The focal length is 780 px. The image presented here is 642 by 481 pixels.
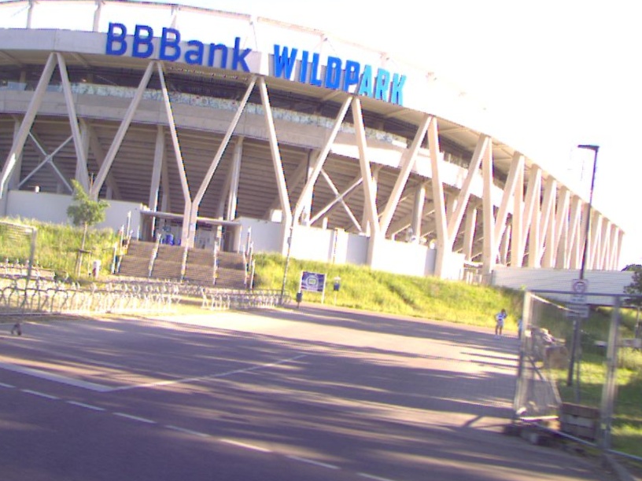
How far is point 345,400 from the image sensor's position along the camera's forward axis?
1284cm

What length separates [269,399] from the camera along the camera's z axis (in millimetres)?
11412

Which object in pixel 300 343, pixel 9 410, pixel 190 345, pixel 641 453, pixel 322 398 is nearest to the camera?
pixel 9 410

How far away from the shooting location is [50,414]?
736 centimetres

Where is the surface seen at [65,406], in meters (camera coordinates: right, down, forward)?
(-2.71, 1.70, 7.94)

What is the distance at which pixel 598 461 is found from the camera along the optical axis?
32.5ft

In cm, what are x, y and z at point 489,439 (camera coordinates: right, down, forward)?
(226, 260, 1063)

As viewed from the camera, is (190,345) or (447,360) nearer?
(190,345)

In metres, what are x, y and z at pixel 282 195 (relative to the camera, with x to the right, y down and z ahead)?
(-3.90, -4.23, 76.85)

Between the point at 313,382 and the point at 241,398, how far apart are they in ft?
13.2

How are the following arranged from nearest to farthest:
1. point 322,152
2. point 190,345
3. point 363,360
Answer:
point 190,345 < point 363,360 < point 322,152

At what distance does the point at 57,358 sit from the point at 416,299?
5813 cm

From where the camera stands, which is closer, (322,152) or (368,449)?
(368,449)

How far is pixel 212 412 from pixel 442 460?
9.06 feet

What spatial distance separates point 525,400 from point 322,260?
62461mm

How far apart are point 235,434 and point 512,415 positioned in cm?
757

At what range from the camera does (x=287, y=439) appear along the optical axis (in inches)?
314

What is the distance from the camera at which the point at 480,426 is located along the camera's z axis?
11928 mm

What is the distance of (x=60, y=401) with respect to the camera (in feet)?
26.7

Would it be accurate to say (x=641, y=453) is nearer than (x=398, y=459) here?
No

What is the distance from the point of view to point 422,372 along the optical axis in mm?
19743

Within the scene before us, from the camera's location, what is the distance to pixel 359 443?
27.3 ft

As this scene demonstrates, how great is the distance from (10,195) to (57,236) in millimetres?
10769
